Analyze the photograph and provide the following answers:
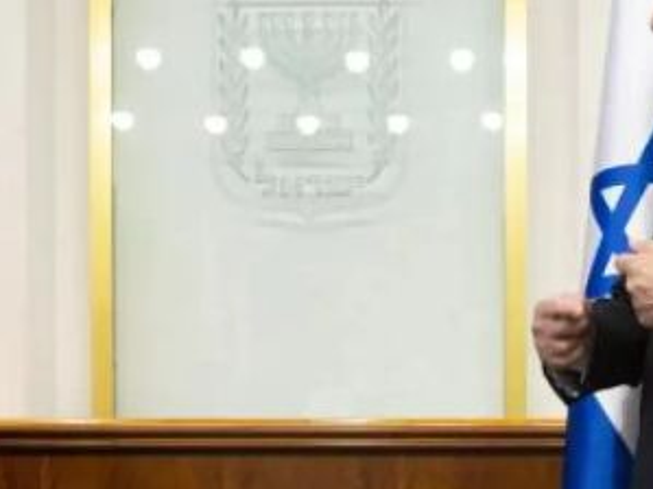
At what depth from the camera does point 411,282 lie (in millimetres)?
5900

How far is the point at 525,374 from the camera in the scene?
5819 millimetres

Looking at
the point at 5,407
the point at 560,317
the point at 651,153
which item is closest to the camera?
the point at 560,317

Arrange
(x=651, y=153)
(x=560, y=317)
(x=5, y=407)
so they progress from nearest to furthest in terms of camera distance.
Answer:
(x=560, y=317), (x=651, y=153), (x=5, y=407)

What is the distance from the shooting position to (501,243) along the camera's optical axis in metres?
5.88

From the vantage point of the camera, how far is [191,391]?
590cm

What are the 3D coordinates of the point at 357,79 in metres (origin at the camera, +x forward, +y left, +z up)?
(5.91, -0.08, 0.41)

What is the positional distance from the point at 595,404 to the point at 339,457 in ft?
2.77

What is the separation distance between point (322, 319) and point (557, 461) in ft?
4.03

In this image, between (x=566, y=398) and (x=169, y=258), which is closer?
(x=566, y=398)

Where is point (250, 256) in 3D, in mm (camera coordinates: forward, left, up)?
(5915, 192, -30)

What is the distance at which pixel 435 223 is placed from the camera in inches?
232

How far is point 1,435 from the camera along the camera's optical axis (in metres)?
4.83

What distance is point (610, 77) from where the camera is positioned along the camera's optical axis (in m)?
4.32

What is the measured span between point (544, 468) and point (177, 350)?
1395mm

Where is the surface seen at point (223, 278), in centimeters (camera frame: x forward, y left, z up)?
(592, 26, -9)

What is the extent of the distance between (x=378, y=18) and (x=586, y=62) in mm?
559

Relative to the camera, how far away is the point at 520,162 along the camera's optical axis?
19.2 feet

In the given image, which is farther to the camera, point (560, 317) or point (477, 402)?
point (477, 402)

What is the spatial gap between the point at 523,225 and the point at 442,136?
31 cm

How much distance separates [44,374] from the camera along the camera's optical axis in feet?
19.1

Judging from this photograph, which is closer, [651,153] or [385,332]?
[651,153]

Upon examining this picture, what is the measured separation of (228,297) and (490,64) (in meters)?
0.88
